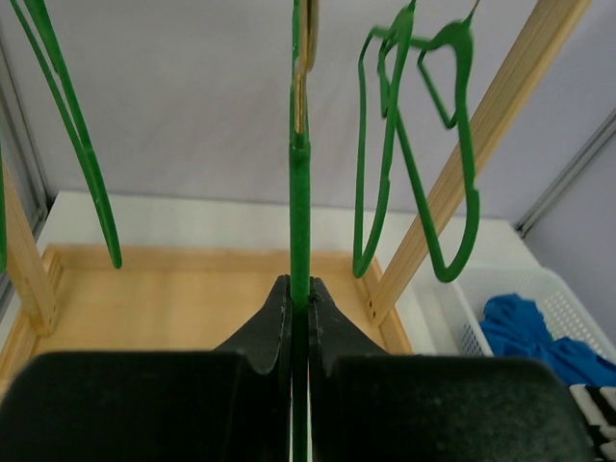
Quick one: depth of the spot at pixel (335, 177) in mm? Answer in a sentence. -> Along the camera's viewing axis, the spot at pixel (335, 177) is 835 mm out.
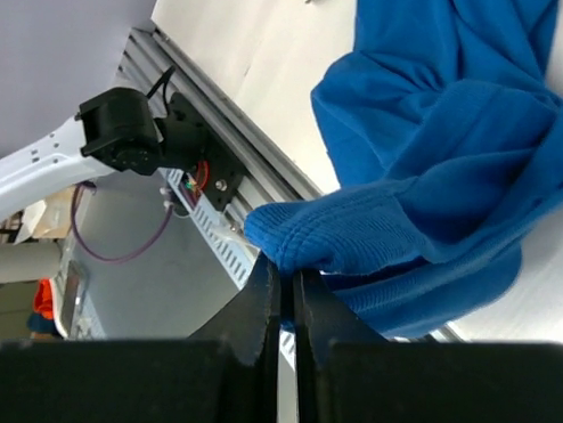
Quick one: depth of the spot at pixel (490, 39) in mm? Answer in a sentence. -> Along the camera's viewing axis, the spot at pixel (490, 39) is 306 mm out.
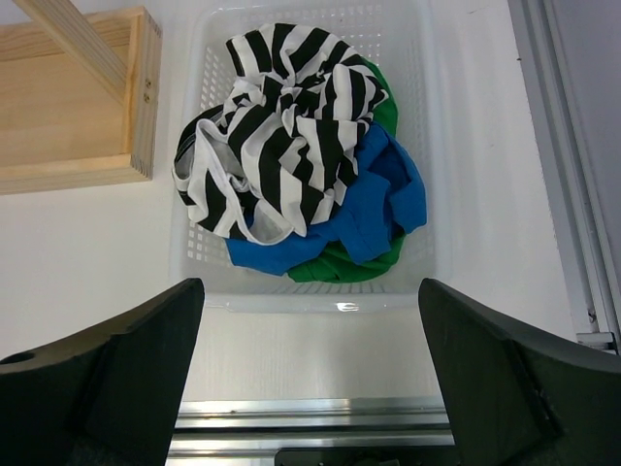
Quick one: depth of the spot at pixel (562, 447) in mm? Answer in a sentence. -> Along the camera's viewing axis, the spot at pixel (562, 447) is 67 mm out.
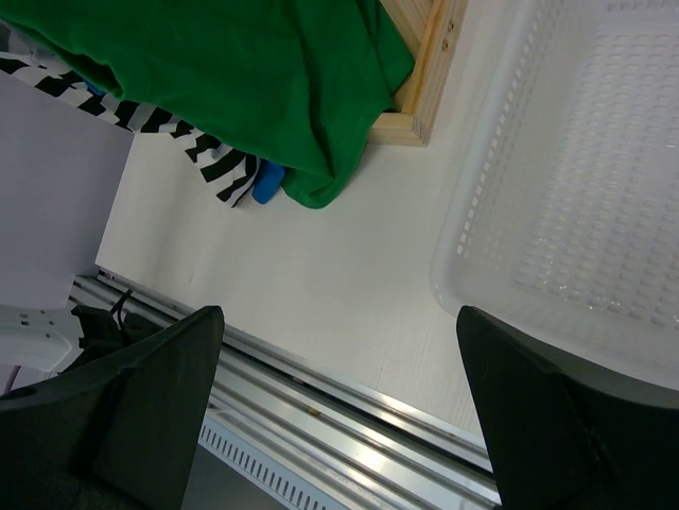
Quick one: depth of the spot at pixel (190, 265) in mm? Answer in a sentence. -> Along the camera's viewing axis, the spot at pixel (190, 265) is 648 mm out.
